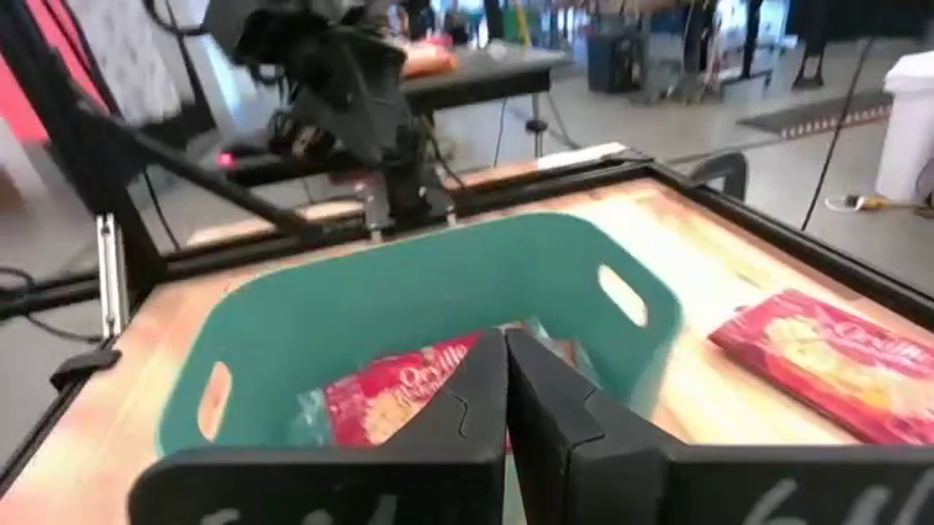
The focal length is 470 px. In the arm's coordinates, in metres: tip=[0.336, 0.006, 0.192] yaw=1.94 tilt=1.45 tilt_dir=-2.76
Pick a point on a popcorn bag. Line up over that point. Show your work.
Popcorn bag: pixel (857, 371)
Where the gripper would land: below the image
Error right in the image ≈ 0.238 m
Error up in the image ≈ 0.164 m
Image right, in the arm's axes = (cos(yaw), sin(yaw)) = (cos(1.94), sin(1.94)) = (-0.361, 0.933)
Image up, in the arm's axes = (-sin(yaw), cos(yaw)) = (-0.933, -0.361)
Move = error right × image right + error up × image up = 0.238 × (-0.361, 0.933) + 0.164 × (-0.933, -0.361) = (-0.239, 0.163) m
Target = tip + move = (0.336, 0.006) + (-0.239, 0.163) = (0.097, 0.169) m
Length of the move = √((-0.239)² + 0.163²) = 0.289 m
Already lined up (within 0.02 m)? 0.289 ≥ 0.02, so no
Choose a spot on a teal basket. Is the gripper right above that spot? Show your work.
Teal basket: pixel (342, 311)
Where the gripper would land: below the image
Error right in the image ≈ -0.115 m
Error up in the image ≈ 0.202 m
Image right, in the arm's axes = (cos(yaw), sin(yaw)) = (cos(1.94), sin(1.94)) = (-0.361, 0.933)
Image up, in the arm's axes = (-sin(yaw), cos(yaw)) = (-0.933, -0.361)
Move = error right × image right + error up × image up = -0.115 × (-0.361, 0.933) + 0.202 × (-0.933, -0.361) = (-0.147, -0.180) m
Target = tip + move = (0.336, 0.006) + (-0.147, -0.180) = (0.189, -0.174) m
Length of the move = √((-0.147)² + (-0.180)²) = 0.232 m
Lined up (within 0.02 m)? 0.232 ≥ 0.02, so no
